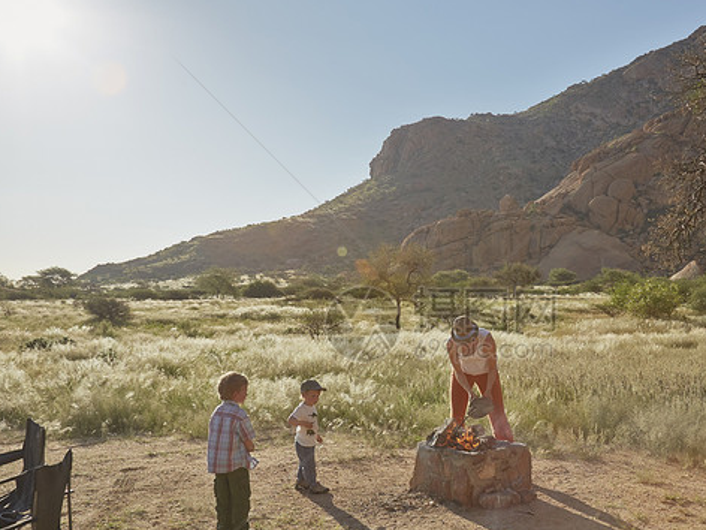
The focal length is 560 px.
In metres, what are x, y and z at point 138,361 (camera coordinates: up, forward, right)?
(-2.83, 16.77, -5.91)

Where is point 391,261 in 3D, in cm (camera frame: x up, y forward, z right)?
(10, 3471, 253)

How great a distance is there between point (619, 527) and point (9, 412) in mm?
11171

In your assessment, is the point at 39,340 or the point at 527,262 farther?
the point at 527,262

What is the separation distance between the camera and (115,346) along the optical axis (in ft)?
66.8

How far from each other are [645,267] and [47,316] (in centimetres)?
5855

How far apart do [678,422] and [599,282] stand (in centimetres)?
5195

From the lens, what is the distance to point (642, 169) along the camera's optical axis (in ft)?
244

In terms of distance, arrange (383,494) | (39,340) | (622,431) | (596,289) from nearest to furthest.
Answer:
(383,494), (622,431), (39,340), (596,289)

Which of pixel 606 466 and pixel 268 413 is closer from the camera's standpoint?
pixel 606 466

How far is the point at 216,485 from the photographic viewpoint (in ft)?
18.9

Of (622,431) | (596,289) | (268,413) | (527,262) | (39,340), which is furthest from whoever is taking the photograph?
(527,262)

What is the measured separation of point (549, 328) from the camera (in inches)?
1097

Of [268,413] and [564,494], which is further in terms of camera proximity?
[268,413]

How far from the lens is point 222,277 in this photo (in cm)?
6191

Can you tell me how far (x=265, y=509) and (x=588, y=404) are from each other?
21.2ft

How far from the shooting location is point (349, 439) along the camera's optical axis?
9740mm

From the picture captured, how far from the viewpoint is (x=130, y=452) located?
9330 mm

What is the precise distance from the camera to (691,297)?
3343cm

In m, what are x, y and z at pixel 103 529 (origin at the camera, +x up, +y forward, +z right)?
(-2.84, 6.17, -2.60)

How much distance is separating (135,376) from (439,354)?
8.74 meters

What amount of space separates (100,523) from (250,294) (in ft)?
174

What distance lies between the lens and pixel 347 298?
4368 centimetres
